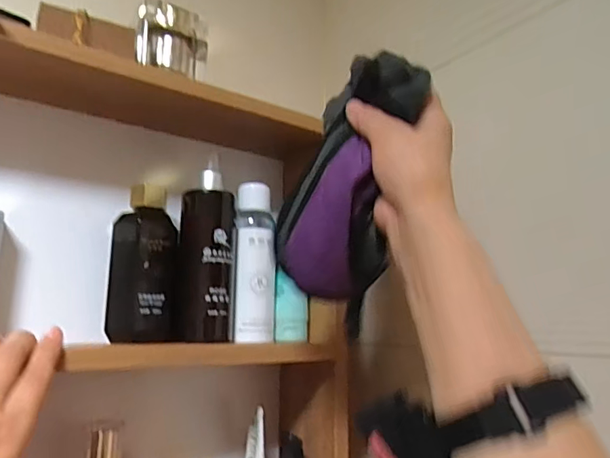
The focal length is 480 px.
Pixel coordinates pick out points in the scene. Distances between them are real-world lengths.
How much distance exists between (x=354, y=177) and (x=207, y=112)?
265 mm

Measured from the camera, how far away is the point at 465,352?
25.9cm

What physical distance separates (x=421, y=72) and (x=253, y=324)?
0.947 ft

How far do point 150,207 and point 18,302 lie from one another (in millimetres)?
141

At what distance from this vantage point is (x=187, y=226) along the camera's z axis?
47.6 centimetres

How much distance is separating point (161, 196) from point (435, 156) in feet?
0.917

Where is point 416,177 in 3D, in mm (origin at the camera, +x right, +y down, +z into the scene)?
(68, -31, 293)

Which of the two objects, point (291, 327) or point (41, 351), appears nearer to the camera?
point (41, 351)

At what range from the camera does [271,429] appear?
542 millimetres

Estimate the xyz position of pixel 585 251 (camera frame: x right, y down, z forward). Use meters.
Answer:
(0.245, 0.019, 0.420)

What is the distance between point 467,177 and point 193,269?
12.57 inches

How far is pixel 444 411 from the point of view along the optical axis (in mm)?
260

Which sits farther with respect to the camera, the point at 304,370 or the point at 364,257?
the point at 304,370

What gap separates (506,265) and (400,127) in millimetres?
257

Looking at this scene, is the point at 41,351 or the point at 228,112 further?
the point at 228,112

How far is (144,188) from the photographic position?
46.8 cm

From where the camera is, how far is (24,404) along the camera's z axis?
295 millimetres

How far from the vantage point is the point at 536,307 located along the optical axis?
45.3cm

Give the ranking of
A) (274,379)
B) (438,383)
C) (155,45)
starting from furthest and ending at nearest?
(274,379)
(155,45)
(438,383)

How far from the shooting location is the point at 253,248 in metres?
0.505

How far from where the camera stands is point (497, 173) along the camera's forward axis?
1.692 ft

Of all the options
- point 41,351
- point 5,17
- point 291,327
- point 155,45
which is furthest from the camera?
point 291,327

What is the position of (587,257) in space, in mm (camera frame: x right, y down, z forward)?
(246, 25, 418)
